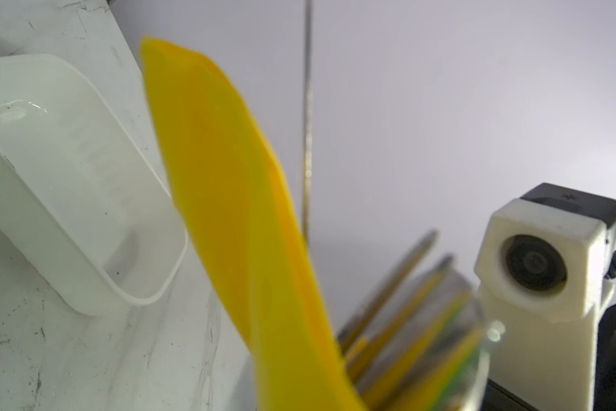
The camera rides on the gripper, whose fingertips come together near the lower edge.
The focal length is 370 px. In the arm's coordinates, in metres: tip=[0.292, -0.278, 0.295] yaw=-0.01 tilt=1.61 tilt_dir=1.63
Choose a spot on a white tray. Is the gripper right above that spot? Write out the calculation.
White tray: at (30, 139)
Going straight down, the gripper lands: below the image
Gap right in the image ~ -0.128 m
Gap up in the image ~ 0.318 m
Image right, in the arm's axes = (cos(yaw), sin(yaw)) = (cos(-0.01), sin(-0.01)) = (1.000, -0.010)
Image up, in the arm's axes = (-sin(yaw), cos(yaw)) = (0.010, 1.000)
Move = gap right * image right + gap up * image up = -0.128 * (1.000, -0.010) + 0.318 * (0.010, 1.000) = (-0.125, 0.319) m
Goal = tip + move = (0.292, -0.278) + (-0.125, 0.319) = (0.167, 0.041) m
Length of the move = sqrt((-0.125)**2 + 0.319**2) = 0.343 m
Lined up (within 0.02 m)? 0.343 >= 0.02, so no
